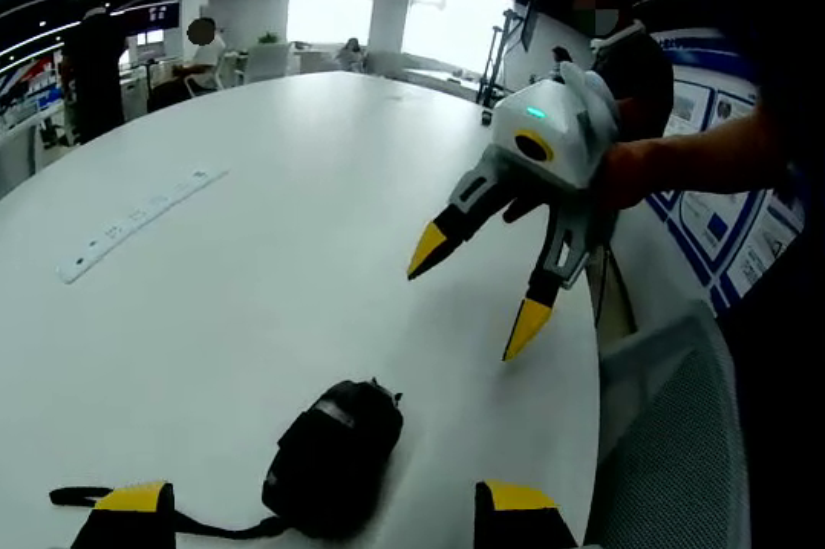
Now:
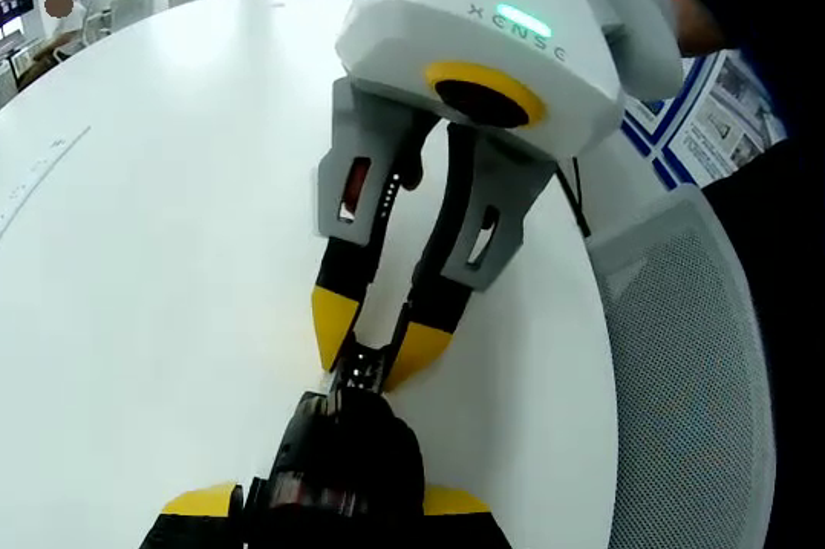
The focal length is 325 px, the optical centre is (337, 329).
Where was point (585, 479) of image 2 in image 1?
hidden
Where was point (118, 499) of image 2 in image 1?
[186, 426]
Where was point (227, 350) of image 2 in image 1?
[305, 357]
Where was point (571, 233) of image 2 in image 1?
[589, 344]
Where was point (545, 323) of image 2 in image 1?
[540, 405]
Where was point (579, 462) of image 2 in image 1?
hidden
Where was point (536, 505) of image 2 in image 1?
hidden
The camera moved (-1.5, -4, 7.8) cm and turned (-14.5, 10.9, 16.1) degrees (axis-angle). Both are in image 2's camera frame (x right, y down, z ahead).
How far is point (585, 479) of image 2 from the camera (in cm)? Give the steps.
Same point in image 1: hidden, so can't triangulate
Depth by eye ≈ 15.4 cm
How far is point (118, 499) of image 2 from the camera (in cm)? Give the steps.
Same point in image 1: (186, 426)
Lens distortion: too large to triangulate
Depth by eye ≈ 13.0 cm
